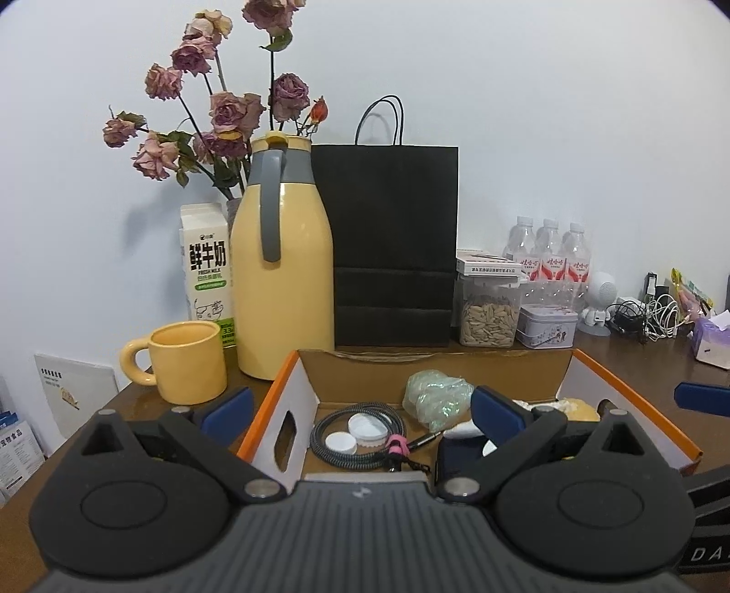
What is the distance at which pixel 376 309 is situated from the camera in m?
0.552

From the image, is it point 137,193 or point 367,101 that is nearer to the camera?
point 367,101

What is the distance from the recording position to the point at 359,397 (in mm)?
365

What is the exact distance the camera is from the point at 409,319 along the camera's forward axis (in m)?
0.551

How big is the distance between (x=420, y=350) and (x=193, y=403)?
1.159 feet

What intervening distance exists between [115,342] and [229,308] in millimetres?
474

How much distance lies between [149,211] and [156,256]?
0.101 m

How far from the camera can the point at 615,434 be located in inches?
2.90

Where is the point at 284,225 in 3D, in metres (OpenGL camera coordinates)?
(-0.091, 0.092, -0.380)

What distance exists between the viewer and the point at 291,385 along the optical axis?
0.305m

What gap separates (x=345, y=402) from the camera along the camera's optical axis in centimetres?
36.7

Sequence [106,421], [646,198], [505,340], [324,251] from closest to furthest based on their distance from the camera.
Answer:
1. [106,421]
2. [324,251]
3. [505,340]
4. [646,198]

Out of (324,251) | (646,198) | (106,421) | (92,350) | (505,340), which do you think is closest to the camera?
(106,421)

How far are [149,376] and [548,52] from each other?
959mm

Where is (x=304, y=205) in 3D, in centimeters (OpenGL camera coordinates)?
(-7.1, 12.1, -40.0)

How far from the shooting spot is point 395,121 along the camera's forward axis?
57.7cm

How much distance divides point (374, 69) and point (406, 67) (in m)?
0.063

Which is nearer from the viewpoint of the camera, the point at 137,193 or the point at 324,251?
the point at 324,251

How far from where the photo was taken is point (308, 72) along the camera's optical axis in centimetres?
55.1

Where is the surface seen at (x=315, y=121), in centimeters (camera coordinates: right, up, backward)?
(-6.0, 23.1, -38.3)

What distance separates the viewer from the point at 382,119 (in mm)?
576

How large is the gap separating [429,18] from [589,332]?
0.748 m

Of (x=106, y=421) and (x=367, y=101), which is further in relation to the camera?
(x=367, y=101)
